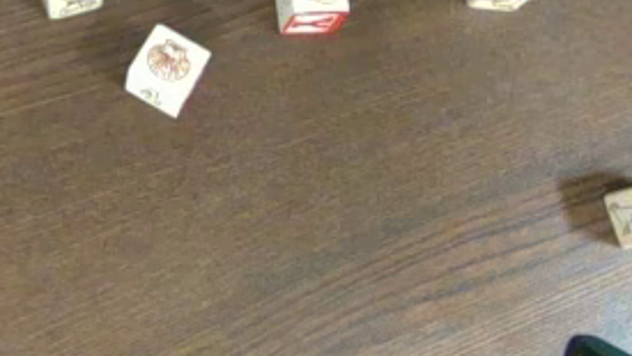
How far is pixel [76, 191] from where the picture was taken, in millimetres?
353
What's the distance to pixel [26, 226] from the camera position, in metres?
0.342
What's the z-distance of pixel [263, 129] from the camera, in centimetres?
38.8
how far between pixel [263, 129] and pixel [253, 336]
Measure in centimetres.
10.3
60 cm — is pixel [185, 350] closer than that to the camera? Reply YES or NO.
YES
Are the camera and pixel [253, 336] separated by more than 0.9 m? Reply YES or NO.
NO
